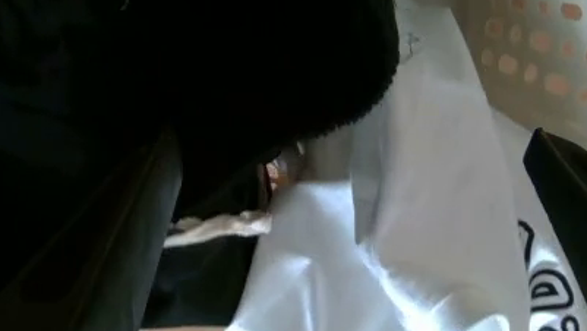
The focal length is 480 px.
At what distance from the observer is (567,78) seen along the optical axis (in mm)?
416

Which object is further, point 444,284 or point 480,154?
point 480,154

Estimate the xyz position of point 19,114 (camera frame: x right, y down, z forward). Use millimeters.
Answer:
(-109, -20, 196)

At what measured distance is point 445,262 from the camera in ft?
0.82

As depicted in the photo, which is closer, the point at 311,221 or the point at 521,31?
the point at 311,221

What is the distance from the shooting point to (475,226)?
0.873 feet

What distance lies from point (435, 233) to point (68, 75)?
0.635 feet

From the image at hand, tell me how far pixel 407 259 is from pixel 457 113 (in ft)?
0.36

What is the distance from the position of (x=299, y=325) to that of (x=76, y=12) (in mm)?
204

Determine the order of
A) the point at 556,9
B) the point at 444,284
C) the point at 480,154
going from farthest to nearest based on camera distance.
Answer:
1. the point at 556,9
2. the point at 480,154
3. the point at 444,284

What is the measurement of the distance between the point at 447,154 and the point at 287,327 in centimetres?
14.2

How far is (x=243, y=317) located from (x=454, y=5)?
401 millimetres

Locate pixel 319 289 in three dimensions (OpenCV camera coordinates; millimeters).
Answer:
(17, 76, 291)

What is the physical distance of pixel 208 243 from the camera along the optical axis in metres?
0.25

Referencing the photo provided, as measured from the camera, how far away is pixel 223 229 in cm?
24.2

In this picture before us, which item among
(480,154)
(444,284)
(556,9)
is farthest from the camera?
(556,9)

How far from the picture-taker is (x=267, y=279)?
0.939ft

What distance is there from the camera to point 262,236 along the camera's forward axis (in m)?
0.29

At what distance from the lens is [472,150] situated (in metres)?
0.29

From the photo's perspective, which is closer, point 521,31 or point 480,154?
point 480,154

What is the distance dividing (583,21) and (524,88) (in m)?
0.08

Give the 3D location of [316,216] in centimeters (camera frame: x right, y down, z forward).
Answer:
(1.6, 3.2, 30.3)

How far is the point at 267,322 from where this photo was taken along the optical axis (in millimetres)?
283
